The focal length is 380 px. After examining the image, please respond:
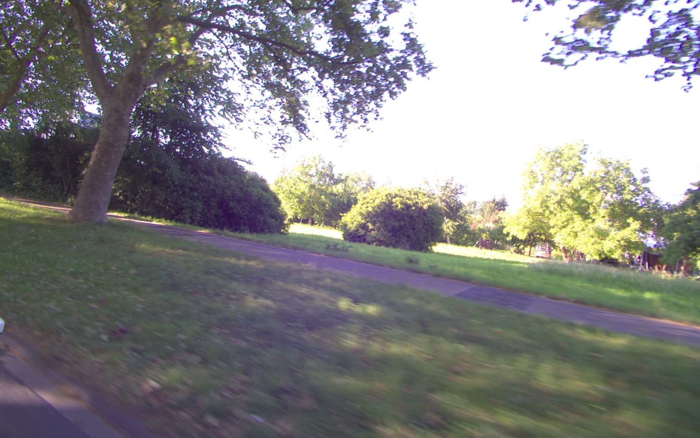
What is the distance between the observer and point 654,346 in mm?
4861

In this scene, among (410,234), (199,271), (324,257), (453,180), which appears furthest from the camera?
(453,180)

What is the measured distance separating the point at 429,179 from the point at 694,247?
3688 centimetres

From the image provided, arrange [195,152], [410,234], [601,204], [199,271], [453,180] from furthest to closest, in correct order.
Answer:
[453,180] → [601,204] → [410,234] → [195,152] → [199,271]

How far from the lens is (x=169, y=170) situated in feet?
73.2

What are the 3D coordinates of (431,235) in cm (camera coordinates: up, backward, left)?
(-152, -3635, -797)

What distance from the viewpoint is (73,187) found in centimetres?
2673

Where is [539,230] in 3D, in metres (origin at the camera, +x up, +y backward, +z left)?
(-1.47, -47.97, -24.45)

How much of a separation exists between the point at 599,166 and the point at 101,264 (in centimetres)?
4253

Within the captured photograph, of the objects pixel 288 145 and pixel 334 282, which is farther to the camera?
pixel 288 145

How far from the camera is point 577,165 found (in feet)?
127

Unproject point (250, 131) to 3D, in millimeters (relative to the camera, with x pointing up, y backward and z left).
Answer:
(4038, -18303, 4772)

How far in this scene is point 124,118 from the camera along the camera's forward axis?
1166cm

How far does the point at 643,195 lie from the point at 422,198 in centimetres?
2401

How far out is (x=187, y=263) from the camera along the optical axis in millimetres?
7686

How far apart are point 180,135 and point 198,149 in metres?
1.42

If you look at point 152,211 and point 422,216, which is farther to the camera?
point 422,216

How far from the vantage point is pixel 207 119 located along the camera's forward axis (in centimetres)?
2833

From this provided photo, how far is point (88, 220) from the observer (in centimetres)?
1134

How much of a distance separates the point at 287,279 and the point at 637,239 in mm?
38713

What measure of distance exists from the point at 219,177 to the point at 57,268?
1961cm

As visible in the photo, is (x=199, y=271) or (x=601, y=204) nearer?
(x=199, y=271)

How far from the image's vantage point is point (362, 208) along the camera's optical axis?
3663 cm
